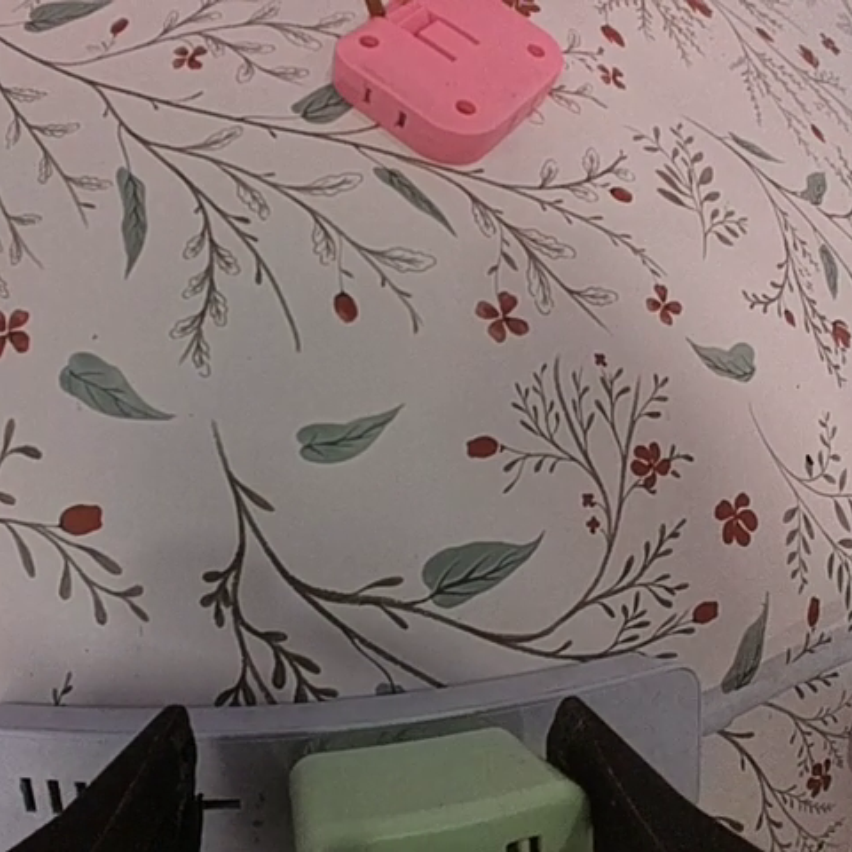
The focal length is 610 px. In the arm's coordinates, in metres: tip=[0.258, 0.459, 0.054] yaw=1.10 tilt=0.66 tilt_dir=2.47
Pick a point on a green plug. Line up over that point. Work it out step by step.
Green plug: at (473, 790)
Going straight down, the gripper lands at: (369, 735)
Offset right in the image ≈ 0.011 m
Offset up in the image ≈ -0.004 m
Image right, in the arm's axes = (cos(yaw), sin(yaw)) = (cos(1.10), sin(1.10)) = (0.454, 0.891)
Image up, in the arm's axes = (-sin(yaw), cos(yaw)) = (-0.891, 0.454)
Move = offset right × image right + offset up × image up = 0.011 × (0.454, 0.891) + (-0.004) × (-0.891, 0.454) = (0.009, 0.008) m
New position = tip + move = (0.258, 0.459) + (0.009, 0.008) = (0.267, 0.467) m
Distance to move = √(0.009² + 0.008²) = 0.012 m
Lined up before the move (within 0.02 m)? 0.012 < 0.02, so yes
